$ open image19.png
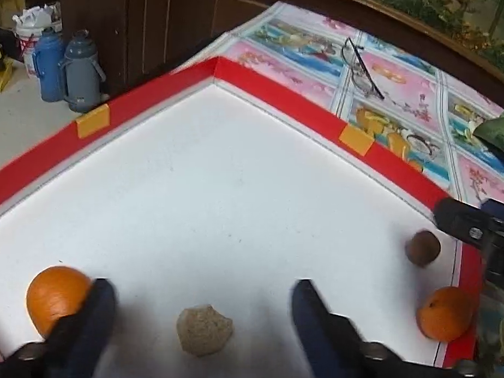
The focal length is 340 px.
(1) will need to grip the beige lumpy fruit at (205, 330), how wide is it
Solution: Around 2.3 cm across.
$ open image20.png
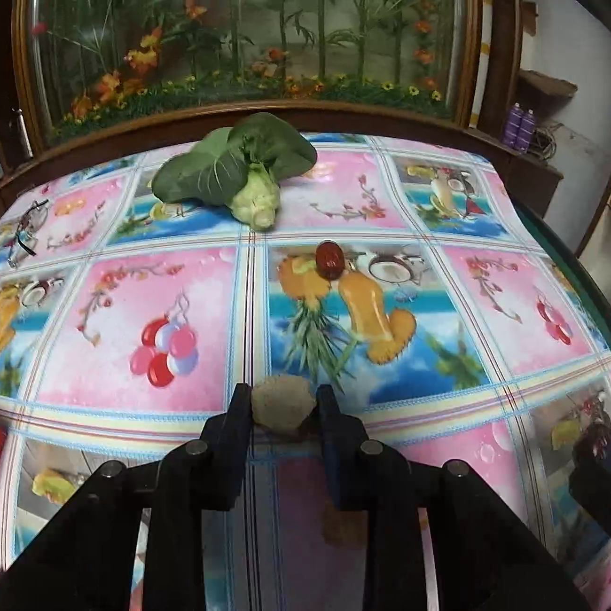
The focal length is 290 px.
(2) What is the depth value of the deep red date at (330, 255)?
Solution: Around 17.3 cm.
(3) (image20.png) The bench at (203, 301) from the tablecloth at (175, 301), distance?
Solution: roughly 1.8 cm
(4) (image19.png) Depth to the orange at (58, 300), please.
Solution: 11.6 cm, roughly.
